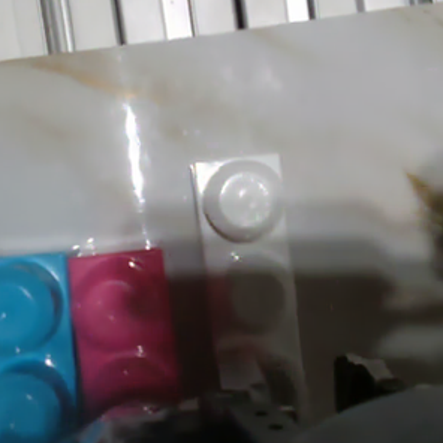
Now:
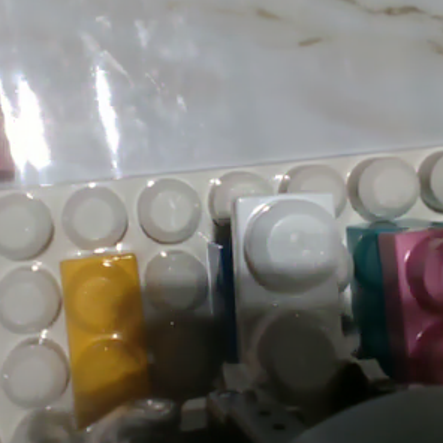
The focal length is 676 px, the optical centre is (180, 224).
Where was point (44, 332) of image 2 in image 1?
out of view
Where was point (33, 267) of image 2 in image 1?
out of view
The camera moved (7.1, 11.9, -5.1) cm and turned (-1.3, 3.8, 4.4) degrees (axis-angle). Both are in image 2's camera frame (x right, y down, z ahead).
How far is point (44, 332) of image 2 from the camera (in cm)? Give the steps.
Same point in image 1: out of view, so can't triangulate
Depth ~ 28.8 cm
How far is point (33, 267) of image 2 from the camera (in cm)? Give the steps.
Same point in image 1: out of view, so can't triangulate
Depth ~ 28.6 cm
